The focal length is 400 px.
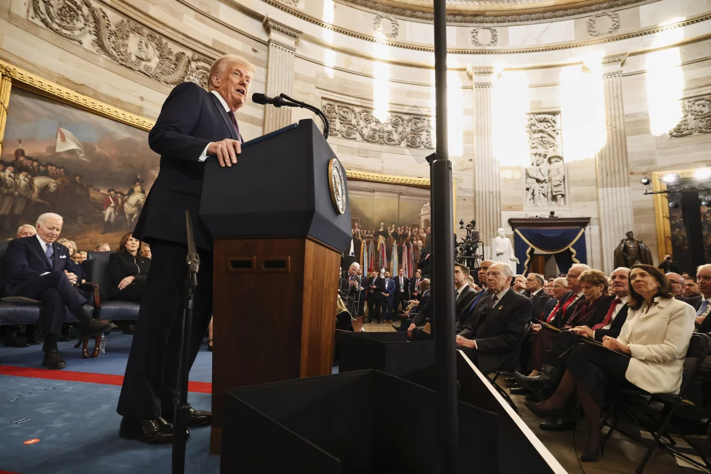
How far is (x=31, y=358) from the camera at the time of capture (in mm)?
3672

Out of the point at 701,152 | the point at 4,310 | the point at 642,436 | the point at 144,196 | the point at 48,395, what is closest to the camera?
the point at 48,395

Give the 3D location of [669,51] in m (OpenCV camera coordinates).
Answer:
(9.63, -5.69, 12.40)

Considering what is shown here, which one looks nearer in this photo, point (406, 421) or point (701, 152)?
point (406, 421)

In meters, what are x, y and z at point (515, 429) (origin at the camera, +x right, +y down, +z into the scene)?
(0.37, 0.44, 0.92)

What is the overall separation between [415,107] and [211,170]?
12610 millimetres

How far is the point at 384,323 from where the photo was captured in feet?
36.4

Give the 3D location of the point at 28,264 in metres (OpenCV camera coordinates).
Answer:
(-3.30, 0.28, 4.08)

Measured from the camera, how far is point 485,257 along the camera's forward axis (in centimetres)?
1248

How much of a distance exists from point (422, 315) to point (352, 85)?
9.33 metres

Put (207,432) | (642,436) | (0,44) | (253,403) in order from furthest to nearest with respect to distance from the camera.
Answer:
(0,44) > (642,436) > (207,432) > (253,403)

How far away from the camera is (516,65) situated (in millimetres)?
13523

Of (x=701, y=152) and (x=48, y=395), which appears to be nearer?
(x=48, y=395)

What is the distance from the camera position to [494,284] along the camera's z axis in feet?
13.0

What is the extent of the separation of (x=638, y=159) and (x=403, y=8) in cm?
885

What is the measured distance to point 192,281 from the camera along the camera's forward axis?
117cm

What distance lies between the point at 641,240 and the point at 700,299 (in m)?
8.68

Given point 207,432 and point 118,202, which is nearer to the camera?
point 207,432

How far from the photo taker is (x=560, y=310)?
4.75 m

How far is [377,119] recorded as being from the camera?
12766 mm

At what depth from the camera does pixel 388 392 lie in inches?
43.7

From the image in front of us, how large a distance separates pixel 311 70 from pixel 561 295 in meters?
9.67

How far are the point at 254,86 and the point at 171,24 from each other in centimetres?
232
